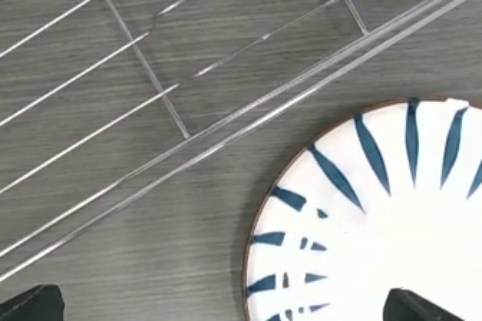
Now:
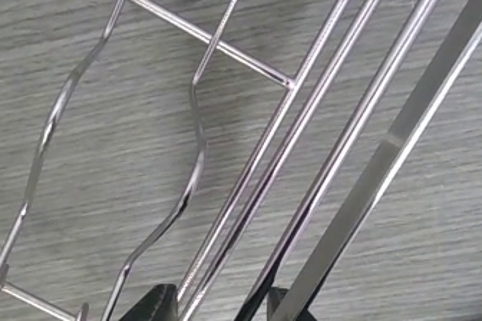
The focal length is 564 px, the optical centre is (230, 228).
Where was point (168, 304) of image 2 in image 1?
on the gripper
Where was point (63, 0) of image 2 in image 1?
out of view
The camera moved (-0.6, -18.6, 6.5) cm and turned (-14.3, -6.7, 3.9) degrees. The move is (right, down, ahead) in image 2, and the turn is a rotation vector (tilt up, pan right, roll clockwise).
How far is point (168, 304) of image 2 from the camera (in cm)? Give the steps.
Match in image 1: it moves with the camera, so can't triangulate
Estimated depth ≈ 12.7 cm
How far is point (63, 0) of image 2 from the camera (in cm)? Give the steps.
Match in image 1: out of view, so can't triangulate
Estimated depth ≈ 19.0 cm
